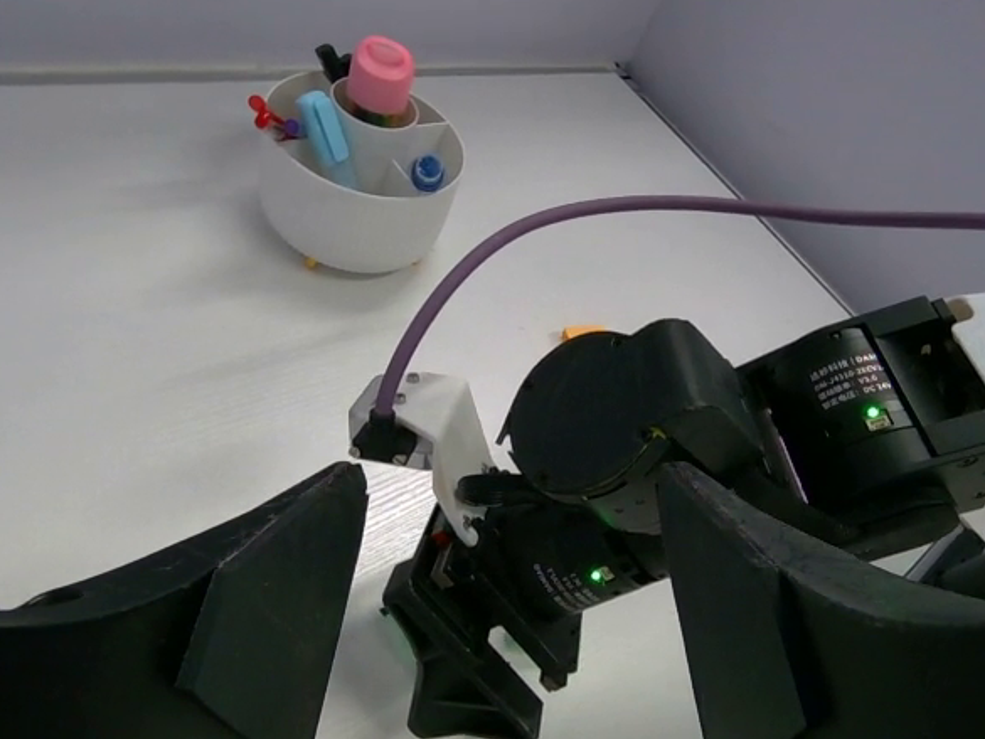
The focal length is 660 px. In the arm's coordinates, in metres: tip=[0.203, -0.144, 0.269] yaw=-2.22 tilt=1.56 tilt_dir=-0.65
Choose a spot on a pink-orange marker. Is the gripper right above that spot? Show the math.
Pink-orange marker: at (383, 64)
Where the gripper would land: (346, 722)
Gap right in the image ≈ -0.064 m, after correcting for the viewing angle (in raw pixels, the point is right of the landing spot)
Gap up in the image ≈ 0.370 m
Image right, in the arm's axes = (cos(yaw), sin(yaw)) = (cos(-2.22), sin(-2.22)) = (-0.605, -0.797)
Image up, in the arm's axes = (-sin(yaw), cos(yaw)) = (0.797, -0.605)
Move = gap right × image right + gap up × image up = -0.064 × (-0.605, -0.797) + 0.370 × (0.797, -0.605) = (0.334, -0.173) m
Goal = tip + move = (0.203, -0.144) + (0.334, -0.173) = (0.537, -0.317) m
Length of the move = √(0.334² + (-0.173)²) = 0.376 m
Lined up (within 0.02 m)? 0.376 ≥ 0.02, so no
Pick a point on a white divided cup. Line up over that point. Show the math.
White divided cup: at (379, 228)
Where the gripper would land: (346, 722)
Gap right in the image ≈ -0.041 m, after correcting for the viewing angle (in raw pixels, the point is right of the landing spot)
Gap up in the image ≈ 0.314 m
Image right, in the arm's axes = (cos(yaw), sin(yaw)) = (cos(-2.22), sin(-2.22)) = (-0.605, -0.797)
Image up, in the arm's axes = (-sin(yaw), cos(yaw)) = (0.797, -0.605)
Move = gap right × image right + gap up × image up = -0.041 × (-0.605, -0.797) + 0.314 × (0.797, -0.605) = (0.275, -0.157) m
Goal = tip + move = (0.203, -0.144) + (0.275, -0.157) = (0.478, -0.301) m
Length of the move = √(0.275² + (-0.157)²) = 0.317 m
Lined up already (within 0.02 m)? 0.317 ≥ 0.02, so no
